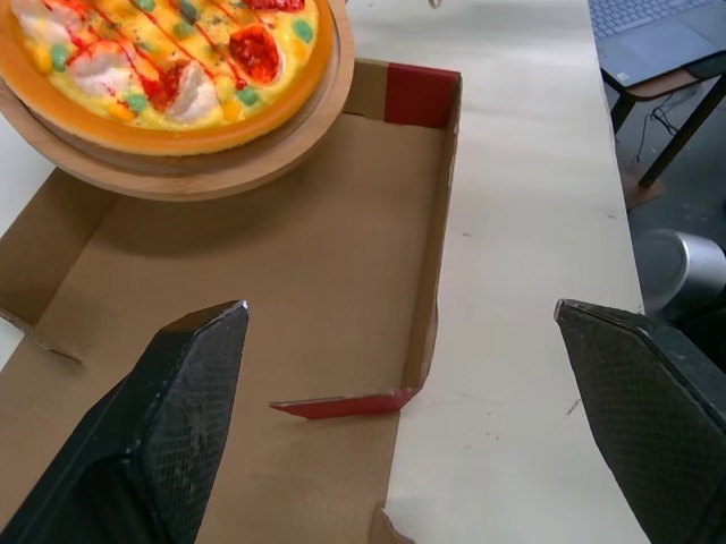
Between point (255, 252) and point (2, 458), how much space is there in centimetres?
14.7

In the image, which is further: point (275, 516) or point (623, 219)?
point (623, 219)

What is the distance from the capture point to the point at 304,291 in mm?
239

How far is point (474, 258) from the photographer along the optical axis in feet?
0.827

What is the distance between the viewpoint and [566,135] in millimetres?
315

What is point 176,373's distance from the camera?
0.066 metres

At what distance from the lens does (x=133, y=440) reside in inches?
2.21

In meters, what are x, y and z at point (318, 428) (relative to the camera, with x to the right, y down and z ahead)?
(-0.021, 0.072, 0.204)

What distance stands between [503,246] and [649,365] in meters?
0.196

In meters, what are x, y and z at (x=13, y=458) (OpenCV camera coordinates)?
(-0.156, 0.083, 0.195)

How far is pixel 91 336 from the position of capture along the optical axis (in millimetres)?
224

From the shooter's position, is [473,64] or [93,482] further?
[473,64]

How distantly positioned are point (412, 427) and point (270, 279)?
4.17 inches

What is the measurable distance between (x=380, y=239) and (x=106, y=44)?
16.5cm

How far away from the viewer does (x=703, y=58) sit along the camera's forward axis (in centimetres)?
75.0

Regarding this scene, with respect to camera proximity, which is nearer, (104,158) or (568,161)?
(104,158)

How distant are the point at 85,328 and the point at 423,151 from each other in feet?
0.726

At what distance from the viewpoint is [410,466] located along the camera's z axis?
0.198 meters

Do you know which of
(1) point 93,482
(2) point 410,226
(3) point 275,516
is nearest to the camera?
(1) point 93,482

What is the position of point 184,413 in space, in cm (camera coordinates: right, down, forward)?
(-2.7, 2.1, 6.7)

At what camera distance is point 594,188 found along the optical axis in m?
0.290

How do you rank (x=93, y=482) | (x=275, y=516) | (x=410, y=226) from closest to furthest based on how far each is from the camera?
1. (x=93, y=482)
2. (x=275, y=516)
3. (x=410, y=226)

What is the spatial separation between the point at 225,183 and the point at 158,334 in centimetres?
15.4
